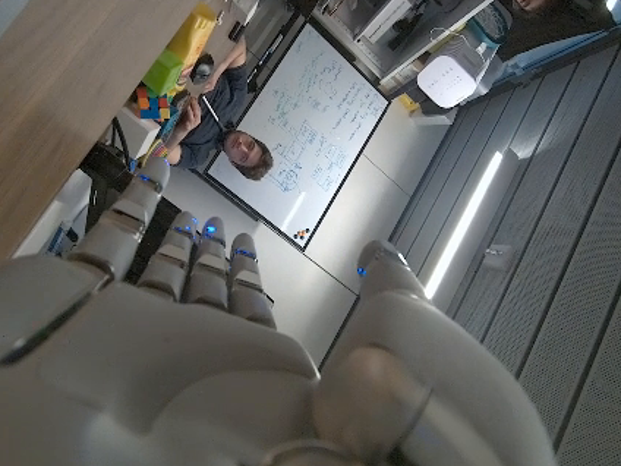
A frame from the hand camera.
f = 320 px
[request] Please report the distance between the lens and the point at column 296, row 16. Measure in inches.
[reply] About 83.2 in.
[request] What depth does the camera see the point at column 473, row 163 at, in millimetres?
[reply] About 2378 mm.
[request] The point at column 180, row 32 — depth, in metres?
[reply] About 0.564 m.
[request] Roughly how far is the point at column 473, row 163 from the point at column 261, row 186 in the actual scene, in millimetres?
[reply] About 1474 mm.
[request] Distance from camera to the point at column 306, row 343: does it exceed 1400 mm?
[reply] Yes.
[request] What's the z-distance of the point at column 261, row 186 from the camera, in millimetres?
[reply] About 2010 mm.
